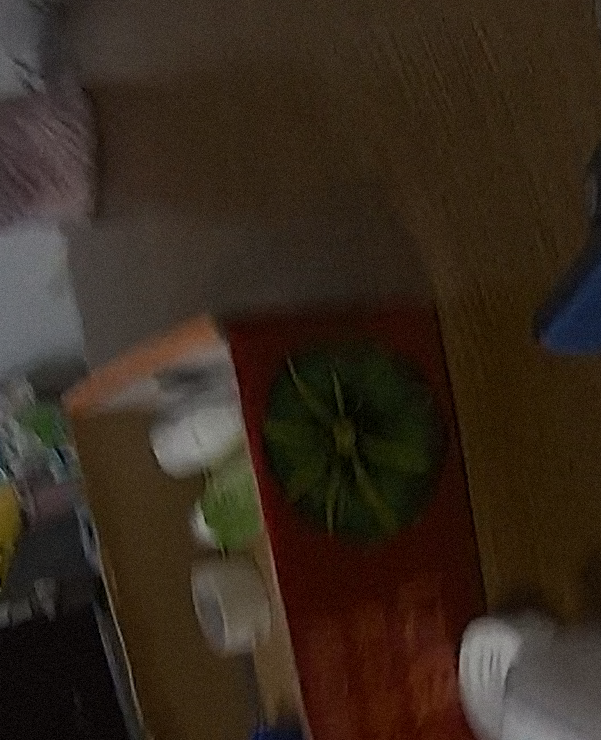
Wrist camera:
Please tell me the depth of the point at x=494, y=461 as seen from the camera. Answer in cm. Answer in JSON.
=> {"result_cm": 24.4}
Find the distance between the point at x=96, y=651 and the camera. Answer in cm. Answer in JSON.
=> {"result_cm": 455.8}
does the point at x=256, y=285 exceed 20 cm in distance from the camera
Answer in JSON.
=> {"result": true}
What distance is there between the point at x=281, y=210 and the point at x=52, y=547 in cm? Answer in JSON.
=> {"result_cm": 289.5}
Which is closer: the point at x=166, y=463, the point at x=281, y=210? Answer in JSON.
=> {"result": "point at x=281, y=210"}
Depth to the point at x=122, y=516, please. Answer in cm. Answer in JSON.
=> {"result_cm": 42.6}
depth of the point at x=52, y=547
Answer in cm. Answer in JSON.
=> {"result_cm": 300.0}
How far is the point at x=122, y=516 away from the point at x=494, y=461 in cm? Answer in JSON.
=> {"result_cm": 24.0}
